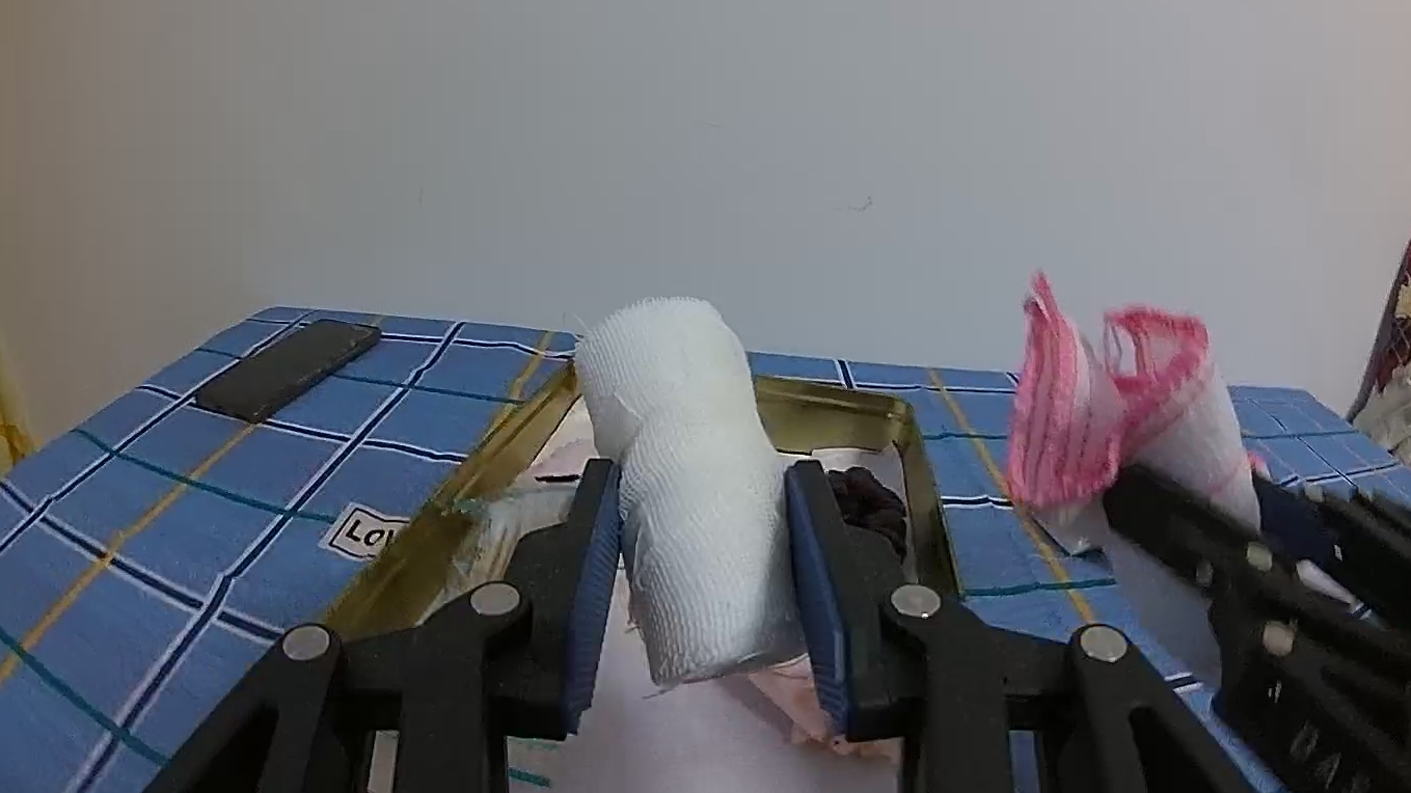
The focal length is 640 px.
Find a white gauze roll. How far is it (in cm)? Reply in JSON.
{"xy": [653, 354], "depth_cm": 12.8}
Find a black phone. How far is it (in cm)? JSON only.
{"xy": [285, 368], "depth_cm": 37.4}
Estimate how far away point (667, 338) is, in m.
0.130
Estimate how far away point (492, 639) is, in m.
0.069
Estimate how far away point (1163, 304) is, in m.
0.475
